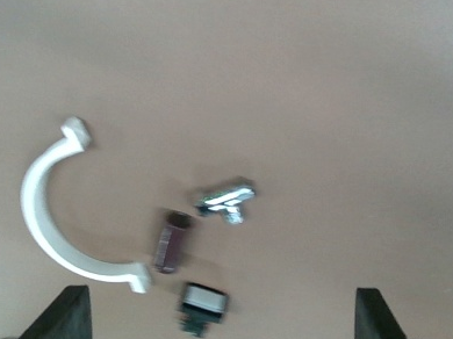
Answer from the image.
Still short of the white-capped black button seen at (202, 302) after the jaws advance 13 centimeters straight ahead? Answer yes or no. yes
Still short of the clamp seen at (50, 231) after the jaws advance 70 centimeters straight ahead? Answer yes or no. no
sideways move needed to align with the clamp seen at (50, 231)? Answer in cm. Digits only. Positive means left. +20.8
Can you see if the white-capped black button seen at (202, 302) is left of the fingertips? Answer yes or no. yes
